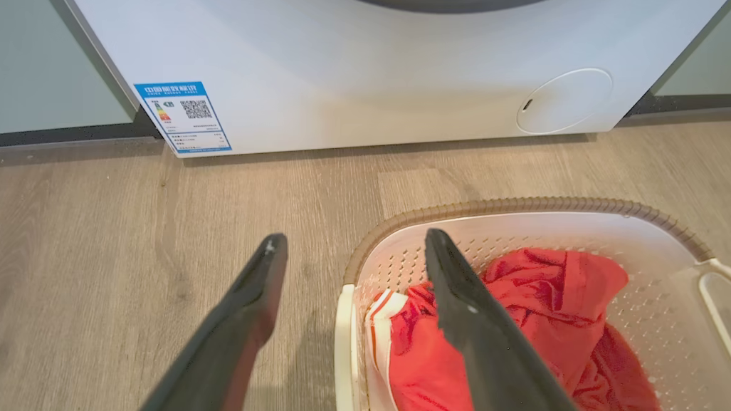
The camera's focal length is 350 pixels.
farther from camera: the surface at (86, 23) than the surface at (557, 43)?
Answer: No.
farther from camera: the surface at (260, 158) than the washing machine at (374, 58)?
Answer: Yes.
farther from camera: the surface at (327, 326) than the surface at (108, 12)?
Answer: Yes.
